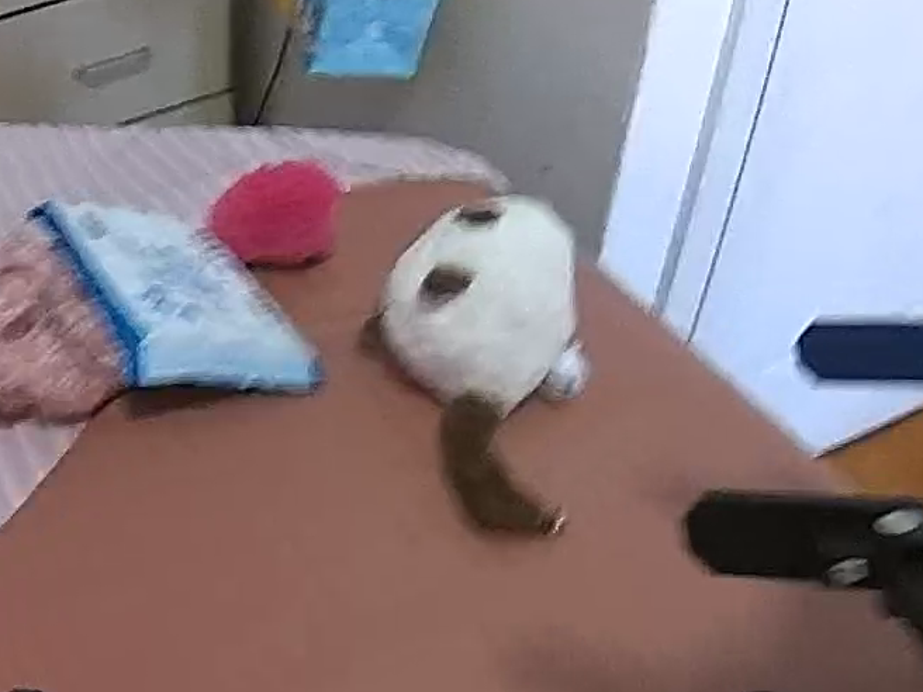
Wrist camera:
relative to the red ball, is the white plush left or right in the picture?
Answer: Right
right or left: to end up in the horizontal centre of the frame, which way does the blue pack move?
Answer: Right
Quick check: is the red ball too wide for fingers that open to 3 cm? Answer yes or no.
Answer: Yes
